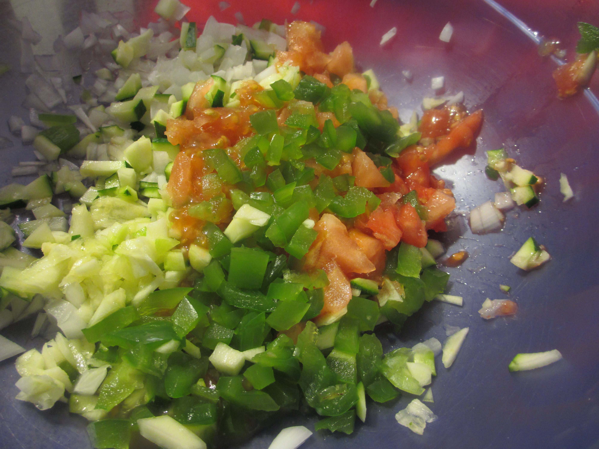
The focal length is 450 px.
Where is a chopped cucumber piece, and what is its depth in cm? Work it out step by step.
Position in the image: (534, 360)
Endpoints: (508, 366), (561, 355)
Span in pixels = sqrt((561 - 508)^2 + (366 - 355)^2) = 54 px
Physical span: about 1.7 cm
Depth = focal length * physical span / span in pixels = 450 * 1.7 / 54 = 14.2 cm
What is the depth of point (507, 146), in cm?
17.0
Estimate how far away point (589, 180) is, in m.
0.151
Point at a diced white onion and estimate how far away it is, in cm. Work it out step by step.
Position in the image: (416, 417)
Endpoints: (395, 417), (436, 416)
Span in pixels = sqrt((436 - 395)^2 + (417 - 416)^2) = 41 px
Physical span: about 1.2 cm
Depth = focal length * physical span / span in pixels = 450 * 1.2 / 41 = 13.2 cm
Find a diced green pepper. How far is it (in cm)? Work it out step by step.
Position in the image: (244, 396)
Endpoints: (217, 383), (278, 409)
Span in pixels = sqrt((278 - 217)^2 + (409 - 383)^2) = 66 px
Physical span: about 1.9 cm
Depth = focal length * physical span / span in pixels = 450 * 1.9 / 66 = 13.0 cm
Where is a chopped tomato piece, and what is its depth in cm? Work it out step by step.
Position in the image: (336, 248)
Endpoints: (314, 229), (369, 272)
Span in pixels = sqrt((369 - 314)^2 + (272 - 229)^2) = 70 px
Physical span: about 2.1 cm
Depth = focal length * physical span / span in pixels = 450 * 2.1 / 70 = 13.5 cm
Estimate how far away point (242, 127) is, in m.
0.151
